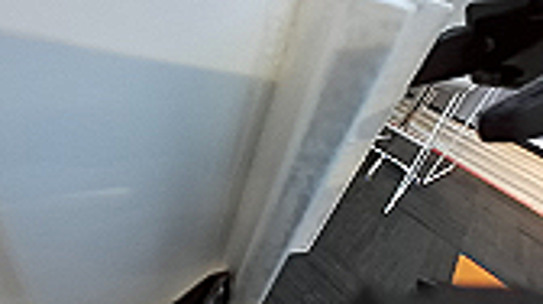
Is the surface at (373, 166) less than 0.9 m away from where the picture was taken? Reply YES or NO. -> NO
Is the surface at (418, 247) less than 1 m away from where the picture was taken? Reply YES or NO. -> NO
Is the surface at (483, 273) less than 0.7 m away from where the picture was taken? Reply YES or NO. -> NO
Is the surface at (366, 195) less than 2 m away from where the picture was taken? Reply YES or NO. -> YES
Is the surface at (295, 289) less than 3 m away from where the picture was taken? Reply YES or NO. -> YES
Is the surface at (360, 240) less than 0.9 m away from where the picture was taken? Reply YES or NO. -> NO
